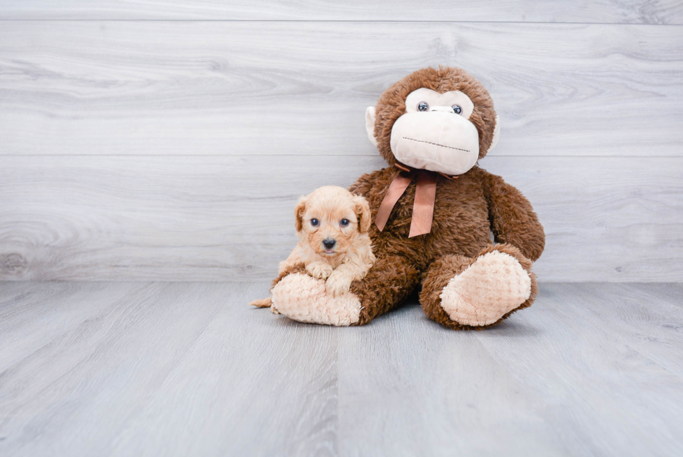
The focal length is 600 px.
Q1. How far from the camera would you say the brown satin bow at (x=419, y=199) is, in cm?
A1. It's about 107.4 cm away.

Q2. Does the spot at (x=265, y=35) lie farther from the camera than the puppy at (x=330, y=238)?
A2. Yes

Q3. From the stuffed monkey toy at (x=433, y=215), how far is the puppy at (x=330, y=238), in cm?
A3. Around 21.6 cm, point to point.

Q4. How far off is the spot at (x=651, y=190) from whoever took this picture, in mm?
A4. 1260 mm from the camera.

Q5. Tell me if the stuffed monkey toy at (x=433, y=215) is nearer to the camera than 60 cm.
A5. No

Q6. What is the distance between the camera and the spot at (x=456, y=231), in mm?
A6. The depth is 1077 mm.

